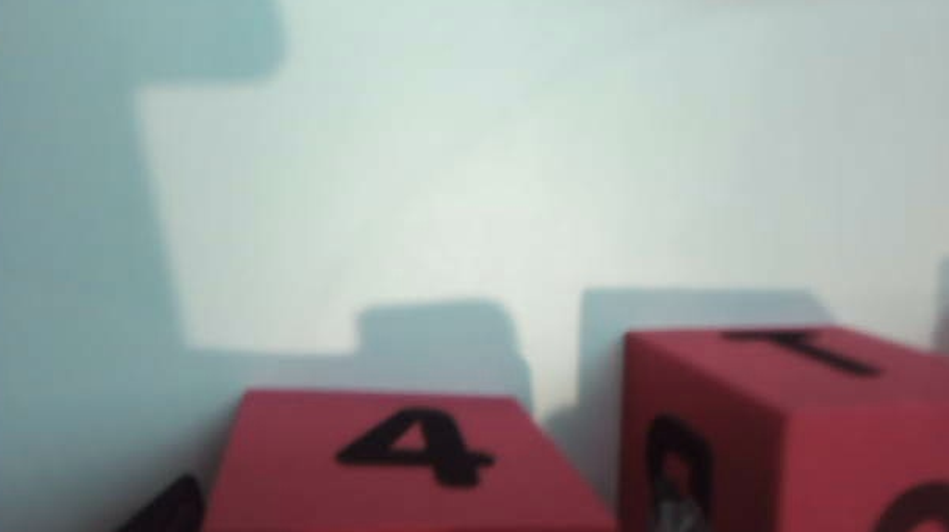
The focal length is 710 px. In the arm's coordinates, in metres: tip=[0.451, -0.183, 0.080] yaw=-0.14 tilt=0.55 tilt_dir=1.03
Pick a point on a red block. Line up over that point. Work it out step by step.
Red block: at (348, 493)
Spot straight below the gripper: (423, 505)
Gap right in the image ≈ -0.010 m
Gap up in the image ≈ 0.004 m
Image right, in the arm's axes = (cos(yaw), sin(yaw)) = (cos(-0.14), sin(-0.14)) = (0.990, -0.140)
Image up, in the arm's axes = (-sin(yaw), cos(yaw)) = (0.140, 0.990)
Move = gap right * image right + gap up * image up = -0.010 * (0.990, -0.140) + 0.004 * (0.140, 0.990) = (-0.009, 0.005) m
Target = tip + move = (0.451, -0.183) + (-0.009, 0.005) = (0.442, -0.178) m
Distance to move = sqrt((-0.009)^2 + 0.005^2) = 0.010 m
Lined up before moving (within 0.02 m)? 0.010 < 0.02, so yes
